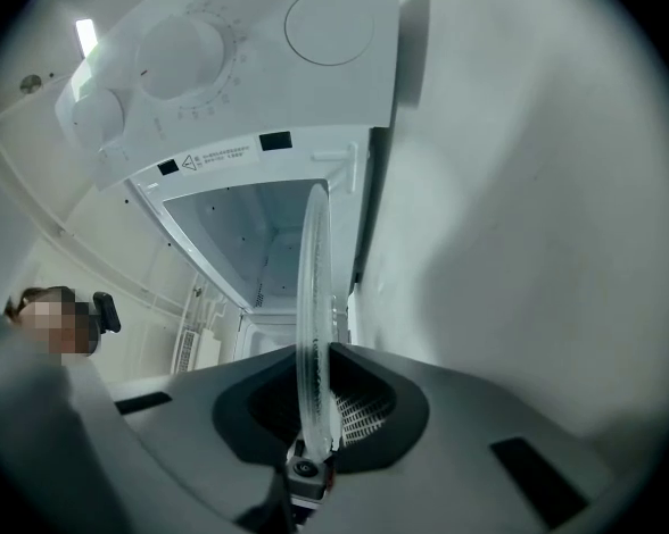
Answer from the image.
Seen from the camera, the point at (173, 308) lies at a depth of 2157 mm.
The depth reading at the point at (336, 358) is 96 mm.
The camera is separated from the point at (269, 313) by 358 mm.
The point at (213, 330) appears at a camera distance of 2563 mm.
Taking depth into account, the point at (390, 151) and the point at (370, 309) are 195 mm apart.
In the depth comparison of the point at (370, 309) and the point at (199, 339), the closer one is the point at (370, 309).
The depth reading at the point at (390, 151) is 121 mm.
